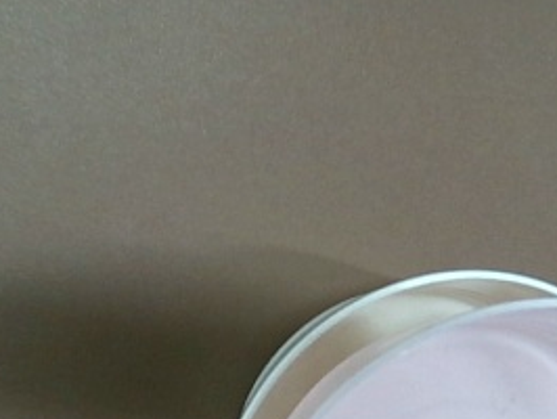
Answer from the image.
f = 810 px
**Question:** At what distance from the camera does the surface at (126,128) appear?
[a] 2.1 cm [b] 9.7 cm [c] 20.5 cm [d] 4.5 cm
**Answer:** c

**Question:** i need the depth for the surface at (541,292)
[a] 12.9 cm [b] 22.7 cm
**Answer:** b

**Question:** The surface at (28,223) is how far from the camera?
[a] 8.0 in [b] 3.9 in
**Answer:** a

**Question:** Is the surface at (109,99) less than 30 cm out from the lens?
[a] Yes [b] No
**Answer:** a

